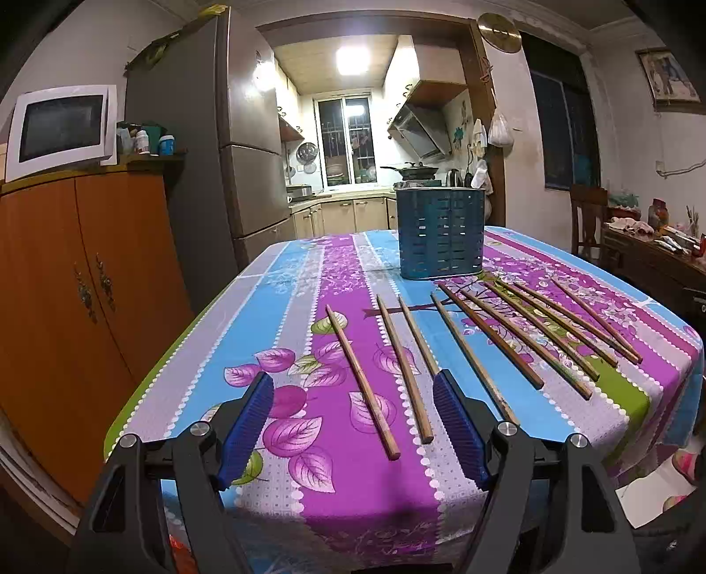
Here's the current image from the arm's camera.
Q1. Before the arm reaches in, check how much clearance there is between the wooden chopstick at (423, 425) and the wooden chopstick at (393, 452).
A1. approx. 1.8 cm

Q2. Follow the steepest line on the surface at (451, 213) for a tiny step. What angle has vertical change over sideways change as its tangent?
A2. approx. 89 degrees

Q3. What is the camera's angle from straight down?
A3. approx. 68 degrees

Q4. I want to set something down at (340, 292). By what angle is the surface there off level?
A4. approx. 0 degrees

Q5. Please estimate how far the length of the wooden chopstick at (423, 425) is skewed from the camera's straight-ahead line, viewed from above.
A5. approx. 1 degree

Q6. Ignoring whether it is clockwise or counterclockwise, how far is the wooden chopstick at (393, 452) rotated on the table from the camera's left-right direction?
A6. approx. 75 degrees

